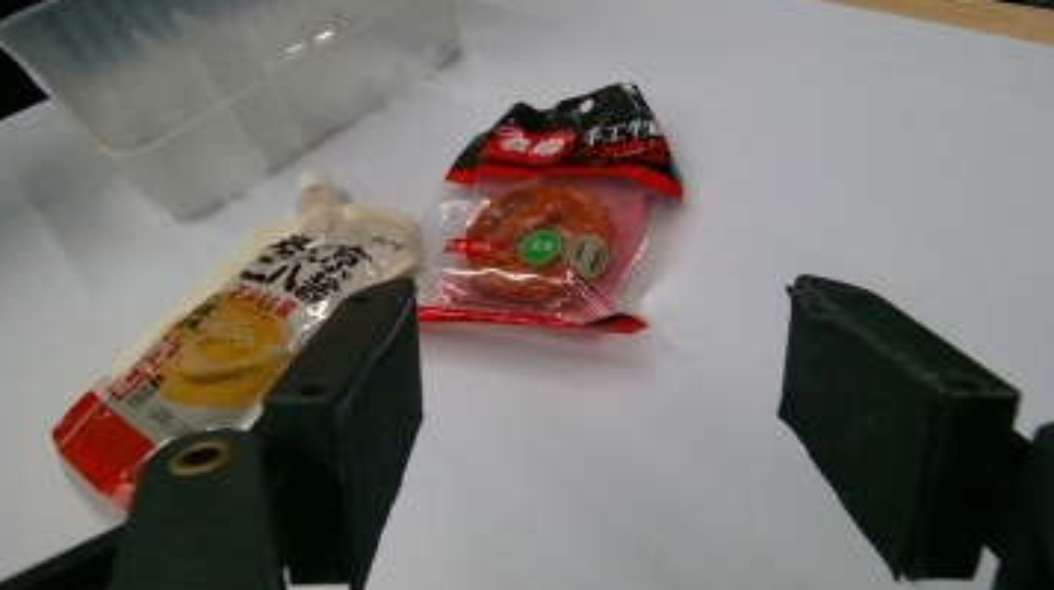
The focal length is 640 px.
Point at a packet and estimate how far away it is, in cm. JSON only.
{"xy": [190, 384], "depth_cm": 24.7}
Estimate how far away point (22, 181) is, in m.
0.420
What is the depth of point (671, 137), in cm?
32.2
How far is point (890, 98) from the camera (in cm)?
31.1
